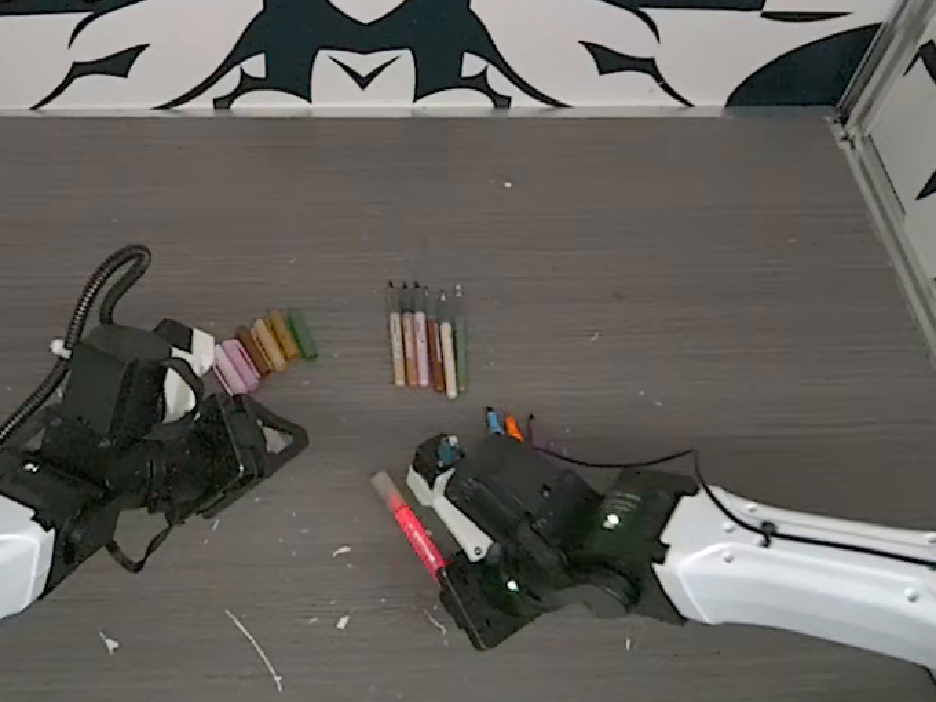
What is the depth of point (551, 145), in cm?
126.2
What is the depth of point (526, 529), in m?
0.655
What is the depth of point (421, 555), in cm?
85.7
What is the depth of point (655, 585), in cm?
59.0
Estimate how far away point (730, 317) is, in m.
1.052
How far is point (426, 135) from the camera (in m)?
1.263
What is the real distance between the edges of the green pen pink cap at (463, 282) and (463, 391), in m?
0.116
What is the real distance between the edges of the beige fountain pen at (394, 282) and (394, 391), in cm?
11.7
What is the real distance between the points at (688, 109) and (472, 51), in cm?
28.4
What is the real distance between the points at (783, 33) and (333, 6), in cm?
51.7
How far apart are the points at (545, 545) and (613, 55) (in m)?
0.724
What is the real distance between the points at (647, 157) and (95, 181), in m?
0.652
